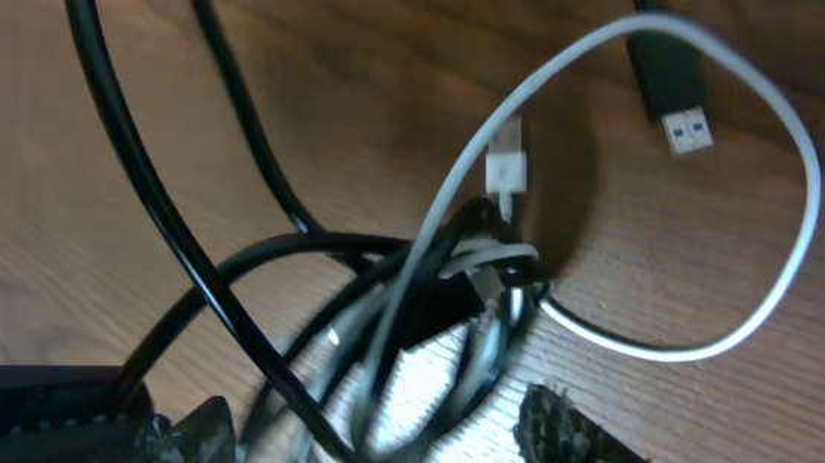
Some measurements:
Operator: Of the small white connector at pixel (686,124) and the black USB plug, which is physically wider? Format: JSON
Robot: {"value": "black USB plug"}
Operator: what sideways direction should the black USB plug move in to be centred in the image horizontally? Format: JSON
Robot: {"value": "left"}
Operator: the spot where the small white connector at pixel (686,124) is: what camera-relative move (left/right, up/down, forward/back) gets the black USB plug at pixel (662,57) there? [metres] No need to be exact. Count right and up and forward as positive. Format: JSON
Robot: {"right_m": 0.01, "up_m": -0.02, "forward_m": 0.00}
